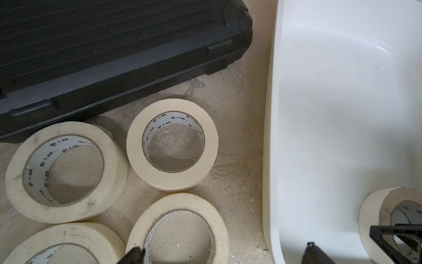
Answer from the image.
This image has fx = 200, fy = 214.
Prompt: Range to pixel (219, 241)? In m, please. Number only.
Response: 0.223

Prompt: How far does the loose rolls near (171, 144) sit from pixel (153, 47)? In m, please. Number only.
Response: 0.121

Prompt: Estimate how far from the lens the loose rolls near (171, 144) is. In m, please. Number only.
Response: 0.297

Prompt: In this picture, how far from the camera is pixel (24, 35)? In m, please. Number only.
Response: 0.249

